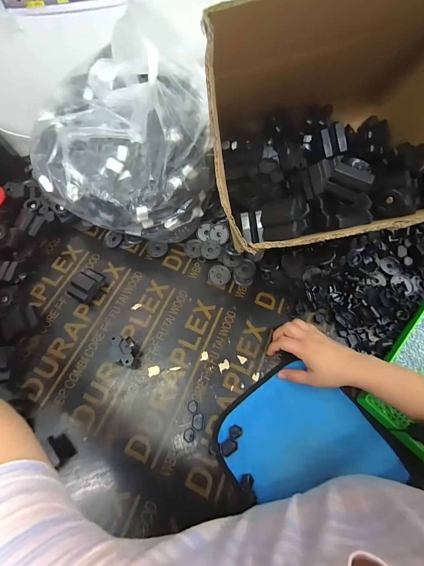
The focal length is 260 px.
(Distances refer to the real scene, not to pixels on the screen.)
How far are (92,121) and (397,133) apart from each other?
1.674 ft

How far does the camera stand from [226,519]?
0.285m

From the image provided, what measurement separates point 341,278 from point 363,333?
0.105 metres

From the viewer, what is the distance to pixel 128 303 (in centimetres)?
49.2

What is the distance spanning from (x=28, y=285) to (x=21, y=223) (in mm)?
117

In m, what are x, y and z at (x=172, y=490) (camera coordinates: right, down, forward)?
(-0.055, 0.287, 0.379)

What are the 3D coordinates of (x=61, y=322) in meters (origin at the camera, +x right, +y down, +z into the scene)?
(-0.271, 0.070, 0.476)

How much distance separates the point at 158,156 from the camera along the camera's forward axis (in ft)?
1.377

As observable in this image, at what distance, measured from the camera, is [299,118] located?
1.461 ft

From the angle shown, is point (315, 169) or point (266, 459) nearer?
point (315, 169)

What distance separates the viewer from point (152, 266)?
52.6 centimetres

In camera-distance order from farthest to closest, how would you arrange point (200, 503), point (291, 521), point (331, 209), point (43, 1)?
point (43, 1) → point (200, 503) → point (331, 209) → point (291, 521)

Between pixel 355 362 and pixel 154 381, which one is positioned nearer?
pixel 355 362

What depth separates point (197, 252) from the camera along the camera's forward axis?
537 millimetres

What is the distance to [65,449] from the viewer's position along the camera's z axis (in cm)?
39.1

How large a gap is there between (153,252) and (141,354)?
0.202 metres

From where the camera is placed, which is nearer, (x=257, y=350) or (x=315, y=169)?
(x=315, y=169)

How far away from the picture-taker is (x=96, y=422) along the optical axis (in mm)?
412

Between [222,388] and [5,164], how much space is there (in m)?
0.667

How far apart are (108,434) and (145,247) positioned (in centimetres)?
32.9

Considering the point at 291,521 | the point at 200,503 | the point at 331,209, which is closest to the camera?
the point at 291,521

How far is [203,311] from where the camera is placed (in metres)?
0.489

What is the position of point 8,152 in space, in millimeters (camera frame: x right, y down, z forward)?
(-459, -294, 580)
